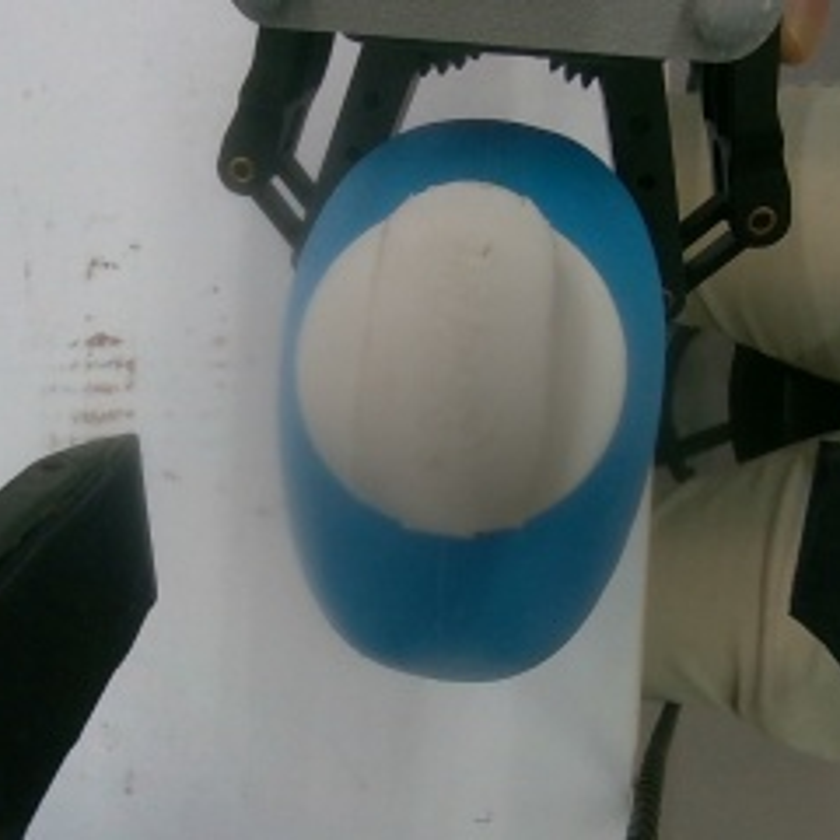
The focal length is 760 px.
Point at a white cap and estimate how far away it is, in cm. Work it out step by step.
Pixel: (460, 358)
Opposite edges: (346, 251), (576, 482)
Apparent size = √((576 − 346)² + (482 − 251)²) = 326 px
Physical size ≈ 3.5 cm
Depth = focal length × physical size / apparent size = 760 × 3.5 / 326 = 8.2 cm
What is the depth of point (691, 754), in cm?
92.5
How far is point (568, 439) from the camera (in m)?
0.082
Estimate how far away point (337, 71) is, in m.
0.324
